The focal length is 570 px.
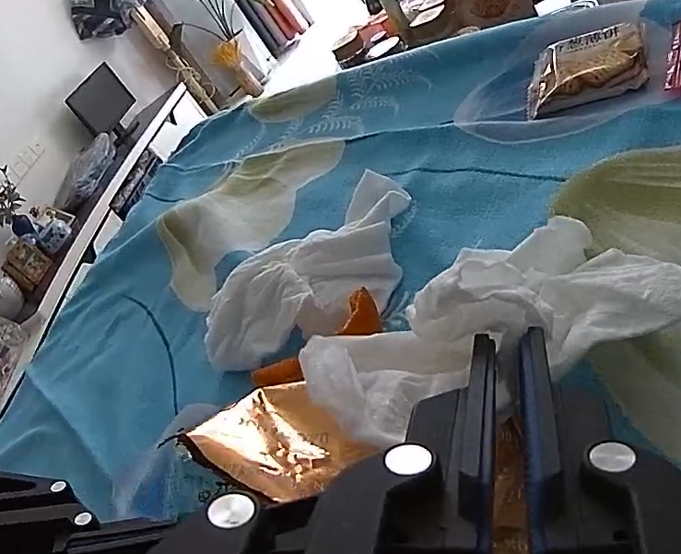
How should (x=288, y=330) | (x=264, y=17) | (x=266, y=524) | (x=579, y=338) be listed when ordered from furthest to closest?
(x=264, y=17)
(x=288, y=330)
(x=579, y=338)
(x=266, y=524)

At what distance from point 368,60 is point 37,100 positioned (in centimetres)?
214.9

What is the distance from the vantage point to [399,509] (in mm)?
77

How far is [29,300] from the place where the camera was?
6.368 ft

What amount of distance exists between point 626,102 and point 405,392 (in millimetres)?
166

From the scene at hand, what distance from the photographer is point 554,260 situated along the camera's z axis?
144 millimetres

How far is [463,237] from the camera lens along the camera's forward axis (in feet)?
0.728

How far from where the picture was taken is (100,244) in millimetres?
2153

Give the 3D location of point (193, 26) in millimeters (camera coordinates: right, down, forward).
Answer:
(-1009, -1502, 3245)

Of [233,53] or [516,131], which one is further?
[233,53]

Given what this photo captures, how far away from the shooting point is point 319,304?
0.716 feet

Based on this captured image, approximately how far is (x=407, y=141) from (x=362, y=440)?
0.649ft

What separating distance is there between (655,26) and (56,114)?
2.929 metres

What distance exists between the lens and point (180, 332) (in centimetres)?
31.7

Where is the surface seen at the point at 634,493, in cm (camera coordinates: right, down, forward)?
(3.7, 3.1, 6.5)

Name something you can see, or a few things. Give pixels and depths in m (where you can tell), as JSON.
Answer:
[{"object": "crumpled white tissue", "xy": [552, 300]}, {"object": "biscuit packet", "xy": [590, 65], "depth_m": 0.224}]

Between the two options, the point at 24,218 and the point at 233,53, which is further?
the point at 233,53

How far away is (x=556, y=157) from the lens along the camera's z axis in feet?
0.712
